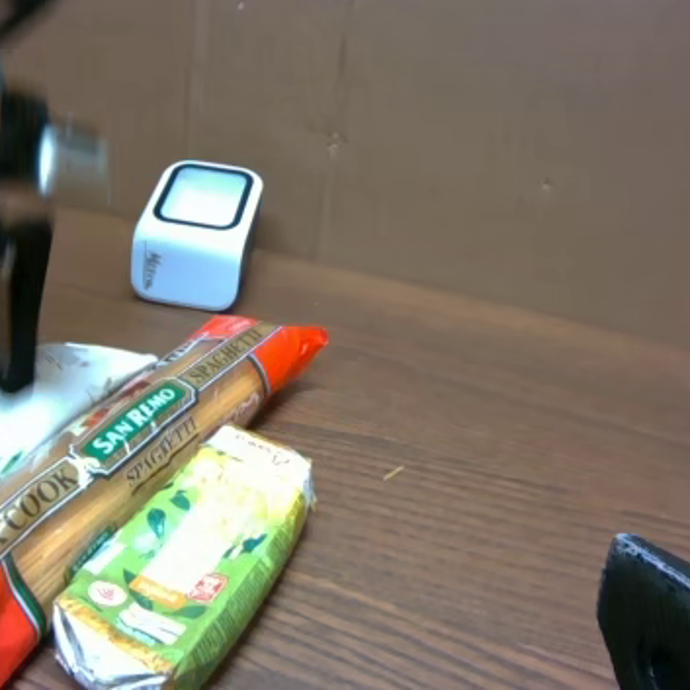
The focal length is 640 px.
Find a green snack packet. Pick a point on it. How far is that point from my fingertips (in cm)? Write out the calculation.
Where the fingertips would meet: pixel (288, 568), depth ≈ 9.5 cm
Green snack packet: pixel (153, 610), depth ≈ 24.1 cm
Ahead = object depth - fingertip depth = 24.1 - 9.5 = 14.6 cm
Right of the fingertips ≈ -5.2 cm
Down from the fingertips ≈ 7.0 cm
Distance = √(ahead² + right² + down²) = √(14.6² + (-5.2)² + 7.0²) = 17.0 cm
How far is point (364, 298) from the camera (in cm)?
57.5
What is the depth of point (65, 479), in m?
0.27
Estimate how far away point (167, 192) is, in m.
0.54
